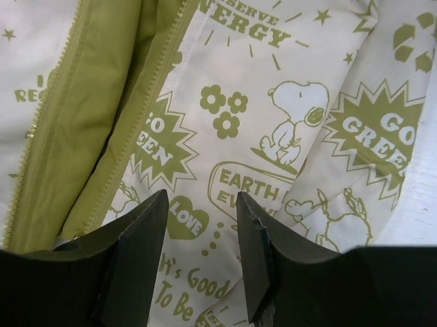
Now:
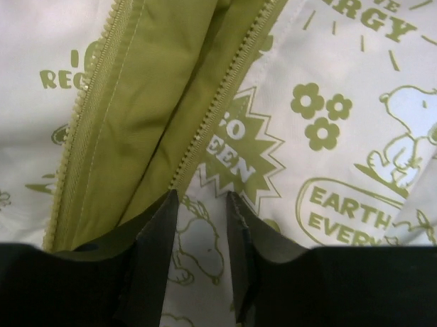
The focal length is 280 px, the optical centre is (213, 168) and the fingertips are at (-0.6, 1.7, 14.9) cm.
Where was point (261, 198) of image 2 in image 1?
[178, 179]
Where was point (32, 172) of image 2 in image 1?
[12, 164]
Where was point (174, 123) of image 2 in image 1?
[117, 125]
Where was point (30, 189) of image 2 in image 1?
[12, 177]
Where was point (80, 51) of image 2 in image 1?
[44, 76]
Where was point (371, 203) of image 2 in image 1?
[261, 178]
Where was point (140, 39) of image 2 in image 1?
[84, 64]
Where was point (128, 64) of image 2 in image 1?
[75, 82]
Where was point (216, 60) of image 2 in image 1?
[145, 75]
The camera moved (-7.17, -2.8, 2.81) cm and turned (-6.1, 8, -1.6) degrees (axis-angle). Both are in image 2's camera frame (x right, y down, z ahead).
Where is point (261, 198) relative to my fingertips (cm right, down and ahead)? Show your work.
In image 1: (178, 179)
Lens distortion: small
Corrected for the turn = (178, 179) rotated by (6.1, -8, 1.6) degrees = (137, 147)
Parallax in x = 137 - 261 = -124 px
Pixels from centre = 137 - 213 = -76 px
Depth = (focal length * move right - pixels from centre * move ahead) / parallax = (280 * (-7.17) - (-76) * 2.81) / (-124) = (-2007.6 - (-213.56)) / (-124) = -1794.04 / (-124) = 14.5 cm
Right of the camera = (x - centre x) * depth / focal length = (261 - 213) * 14.5 / 280 = 2.5 cm
Down from the camera = (y - centre y) * depth / focal length = (198 - 168) * 14.5 / 280 = 1.6 cm
Offset = (right, down, depth) - fingertips = (2.5, 1.6, 14.5) - (-0.6, 1.7, 14.9) = (3.1, -0.1, -0.4) cm
If I closed now, would that point be between the fingertips? maybe
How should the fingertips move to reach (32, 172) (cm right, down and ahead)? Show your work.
In image 1: (12, 164)
Lens distortion: small
Corrected for the turn = (12, 164) rotated by (6.1, -8, 1.6) degrees = (-56, 125)
Parallax in x = -56 - 32 = -88 px
Pixels from centre = -56 - 213 = -269 px
Depth = (focal length * move right - pixels from centre * move ahead) / parallax = (280 * (-7.17) - (-269) * 2.81) / (-88) = (-2007.6 - (-755.89)) / (-88) = -1251.71 / (-88) = 14.2 cm
Right of the camera = (x - centre x) * depth / focal length = (32 - 213) * 14.2 / 280 = -9.2 cm
Down from the camera = (y - centre y) * depth / focal length = (172 - 168) * 14.2 / 280 = 0.2 cm
Offset = (right, down, depth) - fingertips = (-9.2, 0.2, 14.2) - (-0.6, 1.7, 14.9) = (-8.6, -1.5, -0.7) cm
If I closed now, would that point be between the fingertips? no
